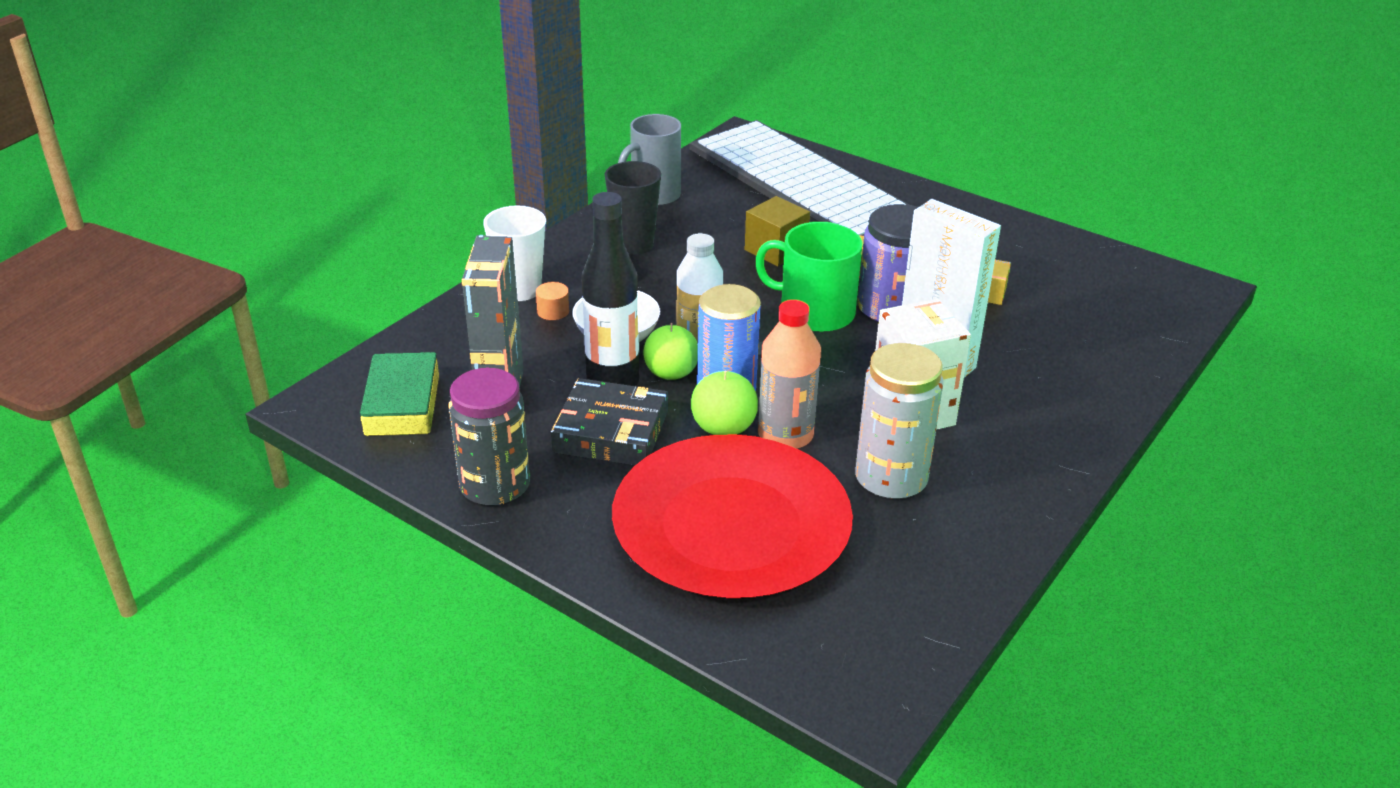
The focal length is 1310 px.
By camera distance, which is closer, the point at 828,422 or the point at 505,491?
the point at 505,491

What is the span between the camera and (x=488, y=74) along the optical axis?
4.05 metres

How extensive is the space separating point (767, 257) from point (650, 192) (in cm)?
17.4

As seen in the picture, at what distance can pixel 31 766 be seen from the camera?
6.571 feet

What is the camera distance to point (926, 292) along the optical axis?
1470mm

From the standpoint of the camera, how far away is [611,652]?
2200mm

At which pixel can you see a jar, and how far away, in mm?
[489, 436], 1260 mm

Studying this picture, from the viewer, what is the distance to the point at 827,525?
4.216ft

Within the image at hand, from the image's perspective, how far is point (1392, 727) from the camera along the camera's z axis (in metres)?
2.10

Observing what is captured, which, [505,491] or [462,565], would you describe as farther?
[462,565]

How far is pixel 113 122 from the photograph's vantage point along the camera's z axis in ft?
12.32

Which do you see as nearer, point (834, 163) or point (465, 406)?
point (465, 406)

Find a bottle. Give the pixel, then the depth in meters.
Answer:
(610,299), 1.393 meters

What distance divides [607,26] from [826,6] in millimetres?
774

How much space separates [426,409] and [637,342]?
241 mm

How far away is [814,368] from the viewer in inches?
52.99

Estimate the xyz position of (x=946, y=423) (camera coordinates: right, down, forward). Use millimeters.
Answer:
(268, 32, 1427)

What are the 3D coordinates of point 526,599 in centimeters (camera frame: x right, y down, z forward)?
(-30.3, 35.9, 229.4)

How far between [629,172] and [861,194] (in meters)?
0.33
